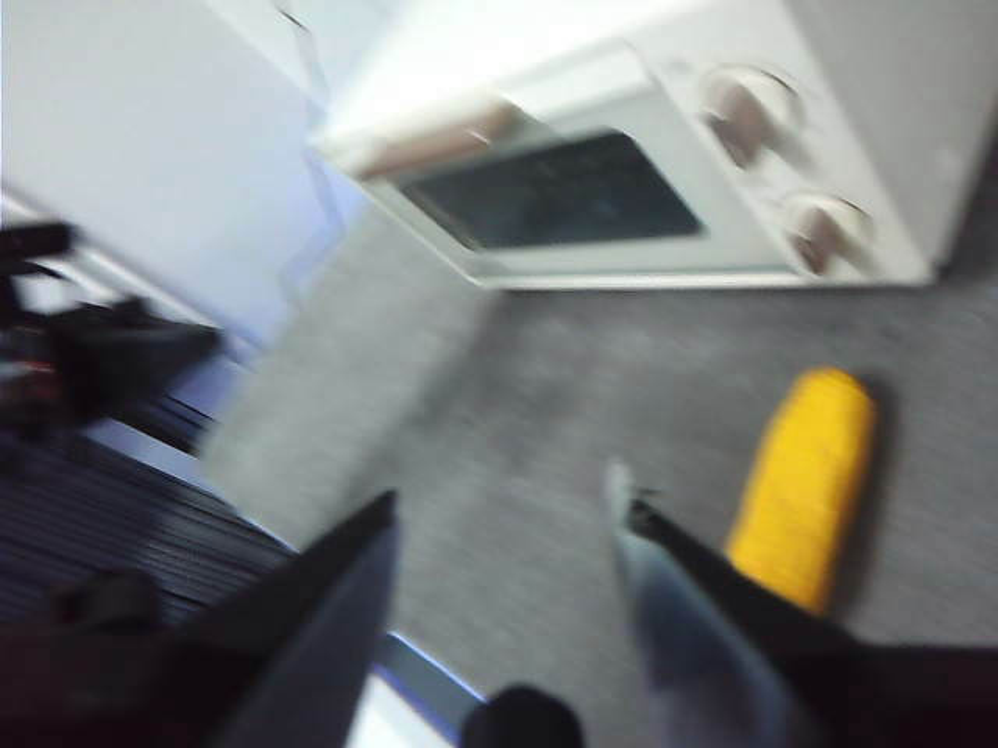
vertical distance from gripper axis to the oven at (626, 172) (gripper frame)?
Up: 39 millimeters.
How far in front of the tool tip does the oven at (626, 172) sit along the tool axis, ignoring sideways offset?
Around 242 millimeters.
Does the end effector need a leftward or rightward shift to align with the corn at (813, 483)?
Right.
Please estimate how far the corn at (813, 483) lies ahead of the gripper tips along its pointing axis.
Around 157 millimeters.
